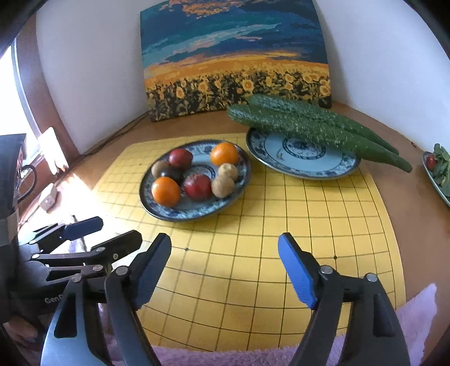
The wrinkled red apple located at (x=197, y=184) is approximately 3 centimeters in width.
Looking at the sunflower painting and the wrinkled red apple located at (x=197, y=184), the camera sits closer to the wrinkled red apple.
